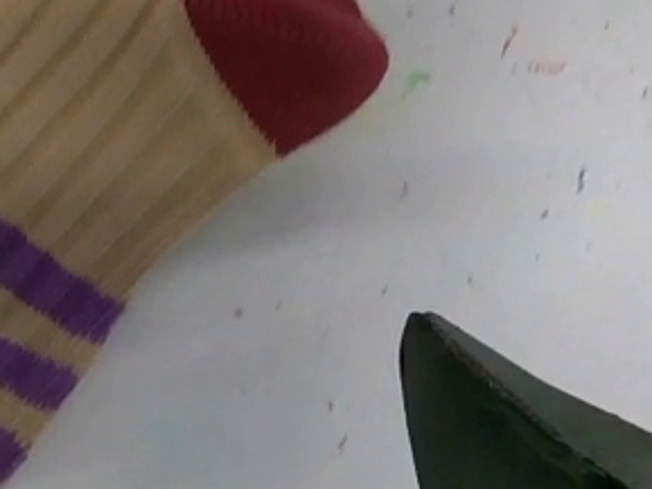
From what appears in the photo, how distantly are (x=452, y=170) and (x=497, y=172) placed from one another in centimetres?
1.6

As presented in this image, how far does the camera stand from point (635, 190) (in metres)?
0.290

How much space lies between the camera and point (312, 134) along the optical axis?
22.7 cm

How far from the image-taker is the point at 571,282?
0.945ft

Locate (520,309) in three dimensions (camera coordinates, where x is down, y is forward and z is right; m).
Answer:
(0.020, 0.281, 0.058)

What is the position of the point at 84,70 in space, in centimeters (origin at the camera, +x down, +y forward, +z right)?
(-3.8, 18.9, -5.3)

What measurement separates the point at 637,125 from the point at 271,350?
13.4 cm

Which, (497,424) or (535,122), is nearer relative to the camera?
(497,424)

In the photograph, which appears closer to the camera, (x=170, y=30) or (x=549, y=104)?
(x=170, y=30)

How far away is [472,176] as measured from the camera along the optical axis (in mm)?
259

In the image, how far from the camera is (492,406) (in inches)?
4.17

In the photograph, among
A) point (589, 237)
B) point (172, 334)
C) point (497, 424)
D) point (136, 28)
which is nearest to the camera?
point (497, 424)

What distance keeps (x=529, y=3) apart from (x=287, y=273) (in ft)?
0.331

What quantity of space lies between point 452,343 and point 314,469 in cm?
14.4

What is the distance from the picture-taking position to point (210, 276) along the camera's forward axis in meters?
0.228

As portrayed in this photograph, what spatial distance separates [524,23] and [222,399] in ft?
0.438

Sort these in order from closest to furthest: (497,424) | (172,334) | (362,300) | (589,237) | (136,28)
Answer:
1. (497,424)
2. (136,28)
3. (172,334)
4. (362,300)
5. (589,237)

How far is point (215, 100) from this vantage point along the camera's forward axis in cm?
20.5

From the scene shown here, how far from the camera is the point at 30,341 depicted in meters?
0.199

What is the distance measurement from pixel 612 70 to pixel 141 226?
5.98 inches

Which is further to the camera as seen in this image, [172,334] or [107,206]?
[172,334]

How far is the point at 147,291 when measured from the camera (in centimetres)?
22.0

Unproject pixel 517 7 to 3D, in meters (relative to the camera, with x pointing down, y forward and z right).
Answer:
(-0.066, 0.251, 0.052)
